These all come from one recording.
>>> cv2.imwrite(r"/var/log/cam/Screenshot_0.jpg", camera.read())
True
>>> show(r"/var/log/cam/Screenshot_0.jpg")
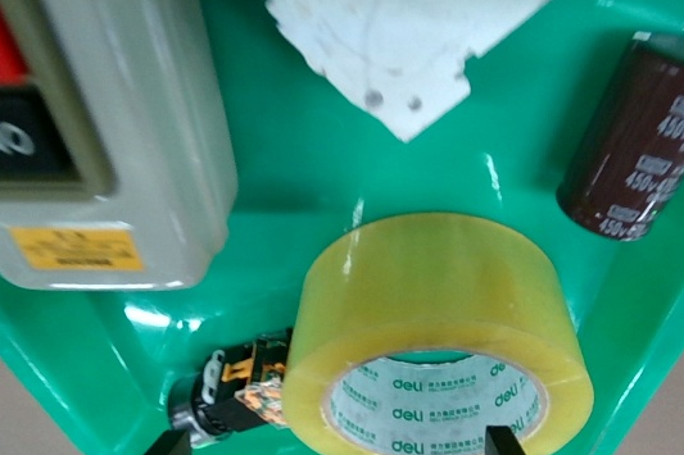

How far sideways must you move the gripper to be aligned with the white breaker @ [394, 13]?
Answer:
1.5 cm to the right
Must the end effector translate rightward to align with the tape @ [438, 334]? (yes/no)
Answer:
yes
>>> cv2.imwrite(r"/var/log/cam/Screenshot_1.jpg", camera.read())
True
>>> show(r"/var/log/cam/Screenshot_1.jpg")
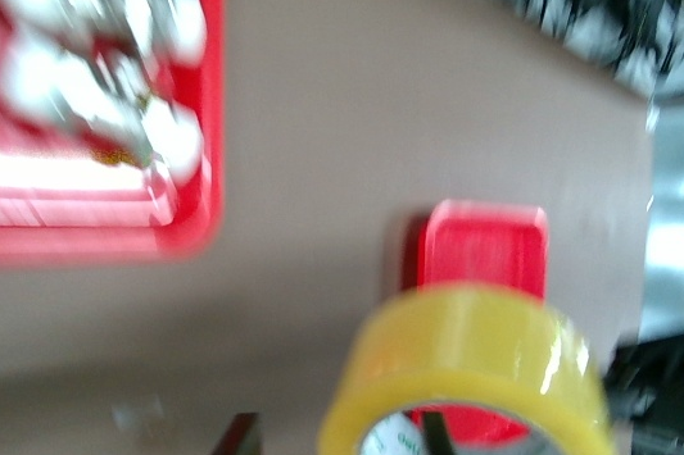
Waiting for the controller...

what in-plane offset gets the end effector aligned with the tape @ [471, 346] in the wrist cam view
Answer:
4.1 cm to the right / 3.3 cm up
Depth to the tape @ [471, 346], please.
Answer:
15.3 cm
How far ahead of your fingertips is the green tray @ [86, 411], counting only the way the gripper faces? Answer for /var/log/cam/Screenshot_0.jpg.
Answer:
6.0 cm
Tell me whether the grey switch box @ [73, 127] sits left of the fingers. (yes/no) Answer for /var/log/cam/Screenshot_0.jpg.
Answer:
yes
